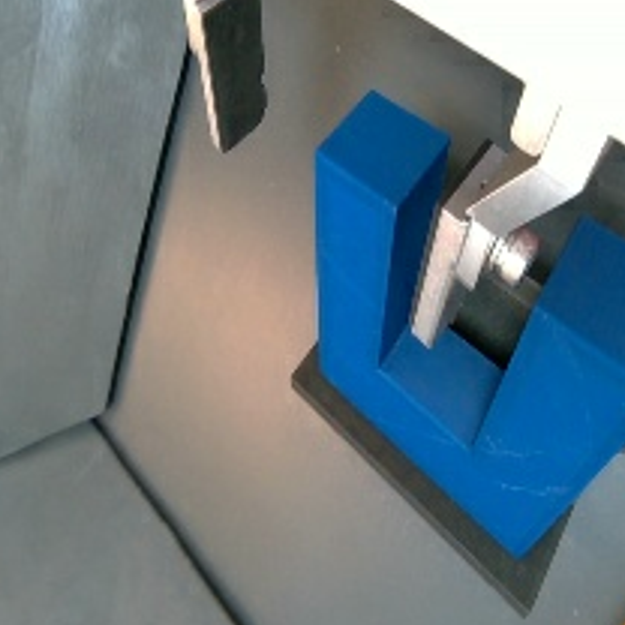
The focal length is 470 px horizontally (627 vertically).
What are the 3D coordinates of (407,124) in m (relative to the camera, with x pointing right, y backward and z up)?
(0.029, -0.145, 0.044)

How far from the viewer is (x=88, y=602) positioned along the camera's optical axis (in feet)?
1.02

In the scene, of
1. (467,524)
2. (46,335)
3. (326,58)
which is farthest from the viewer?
(46,335)

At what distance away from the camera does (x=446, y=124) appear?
0.695 feet

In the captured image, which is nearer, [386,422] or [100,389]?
[386,422]

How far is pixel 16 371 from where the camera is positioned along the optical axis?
12.95 inches

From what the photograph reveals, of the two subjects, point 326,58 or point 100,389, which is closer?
point 326,58

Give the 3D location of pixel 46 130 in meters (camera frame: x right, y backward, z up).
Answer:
(-0.163, -0.281, 0.084)

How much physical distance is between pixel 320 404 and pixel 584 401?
4.61 inches

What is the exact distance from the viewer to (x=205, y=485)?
0.31m

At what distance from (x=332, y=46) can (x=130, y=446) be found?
0.844ft

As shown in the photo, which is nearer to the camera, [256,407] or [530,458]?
[530,458]

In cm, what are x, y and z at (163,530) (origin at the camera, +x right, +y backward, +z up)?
(-10.5, -32.7, -11.5)

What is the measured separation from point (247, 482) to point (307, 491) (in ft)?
0.14

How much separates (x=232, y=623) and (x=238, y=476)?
0.07 meters

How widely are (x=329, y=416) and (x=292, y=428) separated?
0.06 meters

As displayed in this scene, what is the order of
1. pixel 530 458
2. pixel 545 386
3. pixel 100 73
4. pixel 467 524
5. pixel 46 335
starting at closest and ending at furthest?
pixel 545 386, pixel 530 458, pixel 467 524, pixel 100 73, pixel 46 335

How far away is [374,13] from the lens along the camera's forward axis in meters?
0.23

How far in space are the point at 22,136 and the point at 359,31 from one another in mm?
208

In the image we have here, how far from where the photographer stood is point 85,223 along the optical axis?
0.30 metres

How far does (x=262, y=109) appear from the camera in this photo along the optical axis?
168 millimetres

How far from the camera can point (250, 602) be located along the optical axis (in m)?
0.30

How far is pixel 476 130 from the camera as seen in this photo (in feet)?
0.67
